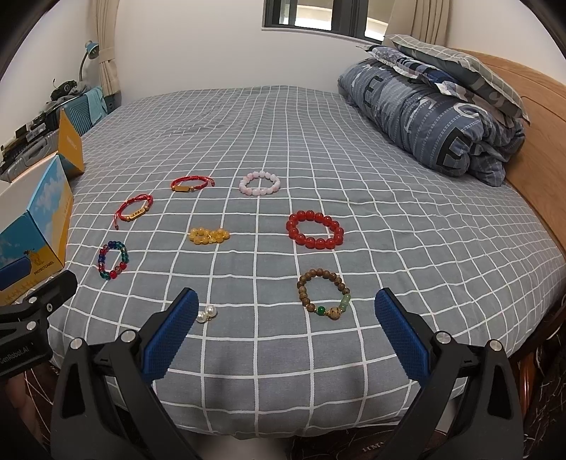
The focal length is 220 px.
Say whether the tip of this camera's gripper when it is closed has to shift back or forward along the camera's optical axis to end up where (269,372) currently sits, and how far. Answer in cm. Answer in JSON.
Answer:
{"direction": "forward", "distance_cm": 2.8}

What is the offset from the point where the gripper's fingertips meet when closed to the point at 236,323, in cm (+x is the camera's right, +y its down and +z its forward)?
(-5.1, 5.1, 6.0)

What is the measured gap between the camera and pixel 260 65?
94.9 cm

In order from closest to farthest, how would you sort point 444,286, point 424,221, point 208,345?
point 208,345
point 444,286
point 424,221

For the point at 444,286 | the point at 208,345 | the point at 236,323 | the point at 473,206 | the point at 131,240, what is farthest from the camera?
the point at 473,206

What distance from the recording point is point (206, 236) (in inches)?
10.63

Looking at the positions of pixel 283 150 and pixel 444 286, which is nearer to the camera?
pixel 444 286

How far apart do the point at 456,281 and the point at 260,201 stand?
0.319 metres

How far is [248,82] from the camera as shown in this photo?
1016 mm

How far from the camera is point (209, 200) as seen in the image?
326 millimetres

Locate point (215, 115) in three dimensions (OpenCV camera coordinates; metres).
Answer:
(-0.304, -0.480, 0.777)

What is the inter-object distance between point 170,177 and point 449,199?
1.941ft

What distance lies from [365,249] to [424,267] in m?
0.090

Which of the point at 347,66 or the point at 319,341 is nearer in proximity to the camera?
the point at 319,341

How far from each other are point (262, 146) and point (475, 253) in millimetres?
533

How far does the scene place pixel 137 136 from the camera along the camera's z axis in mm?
616

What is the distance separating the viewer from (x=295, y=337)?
18.3 cm

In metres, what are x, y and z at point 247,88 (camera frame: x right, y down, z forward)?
(-0.232, -0.787, 1.009)

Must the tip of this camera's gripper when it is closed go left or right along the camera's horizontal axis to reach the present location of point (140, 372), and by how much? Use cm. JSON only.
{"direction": "left", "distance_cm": 4.8}

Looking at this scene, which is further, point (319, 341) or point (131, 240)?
point (131, 240)

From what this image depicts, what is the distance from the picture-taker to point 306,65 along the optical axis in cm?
96.2

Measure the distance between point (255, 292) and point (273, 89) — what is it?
1.139 m

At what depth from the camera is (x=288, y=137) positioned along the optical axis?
0.609 meters

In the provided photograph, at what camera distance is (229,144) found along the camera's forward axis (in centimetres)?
53.3

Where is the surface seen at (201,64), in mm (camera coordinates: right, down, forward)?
(-503, -953, 900)

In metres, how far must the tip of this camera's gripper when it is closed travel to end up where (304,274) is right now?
0.112

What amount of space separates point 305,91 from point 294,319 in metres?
1.178
